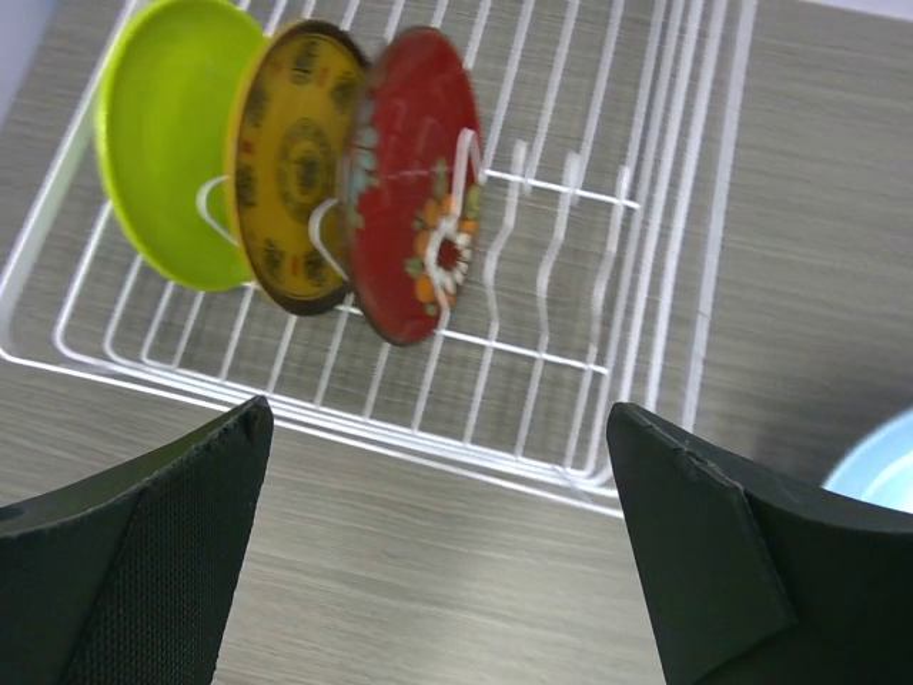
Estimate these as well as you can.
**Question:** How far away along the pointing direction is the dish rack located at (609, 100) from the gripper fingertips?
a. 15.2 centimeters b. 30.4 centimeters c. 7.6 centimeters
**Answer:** b

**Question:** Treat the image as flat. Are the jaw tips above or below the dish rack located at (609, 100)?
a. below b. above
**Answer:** a

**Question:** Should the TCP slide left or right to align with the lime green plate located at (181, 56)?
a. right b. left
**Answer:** b

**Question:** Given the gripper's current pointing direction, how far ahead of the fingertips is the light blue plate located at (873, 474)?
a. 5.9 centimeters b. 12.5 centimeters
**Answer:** a

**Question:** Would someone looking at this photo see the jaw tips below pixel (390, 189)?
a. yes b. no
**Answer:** a

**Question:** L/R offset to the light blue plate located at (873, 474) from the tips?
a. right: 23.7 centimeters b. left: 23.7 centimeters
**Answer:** a

